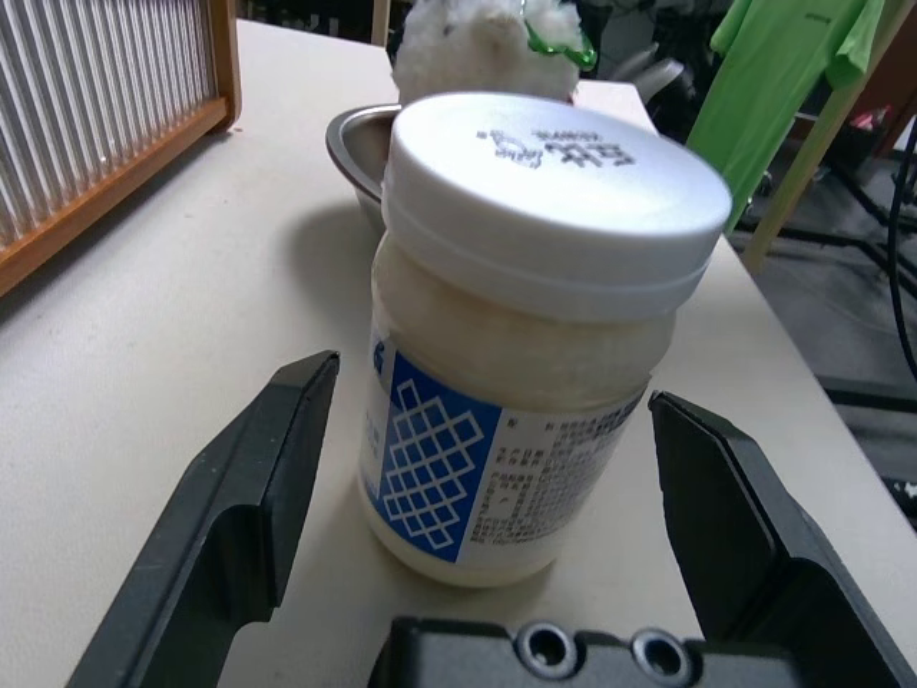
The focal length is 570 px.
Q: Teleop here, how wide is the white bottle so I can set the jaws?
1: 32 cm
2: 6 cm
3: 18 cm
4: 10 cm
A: 2
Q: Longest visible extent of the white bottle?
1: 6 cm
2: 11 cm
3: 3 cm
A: 2
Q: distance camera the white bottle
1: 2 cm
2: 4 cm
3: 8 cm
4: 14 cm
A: 3
